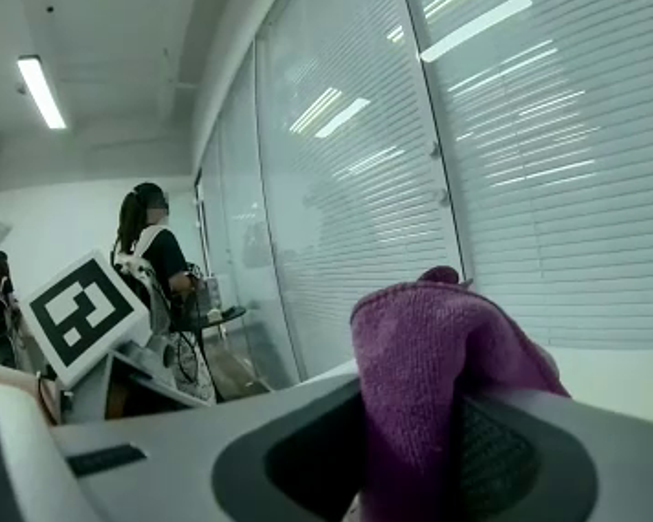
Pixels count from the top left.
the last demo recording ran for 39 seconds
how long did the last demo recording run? 39 seconds
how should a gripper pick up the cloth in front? pinch a fold and lift gently
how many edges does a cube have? 12 edges
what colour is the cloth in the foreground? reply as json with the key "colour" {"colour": "purple"}
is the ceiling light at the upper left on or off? it's on
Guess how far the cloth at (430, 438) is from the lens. 72 millimetres
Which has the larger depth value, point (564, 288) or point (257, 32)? point (257, 32)
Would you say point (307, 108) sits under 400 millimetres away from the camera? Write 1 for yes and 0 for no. 0
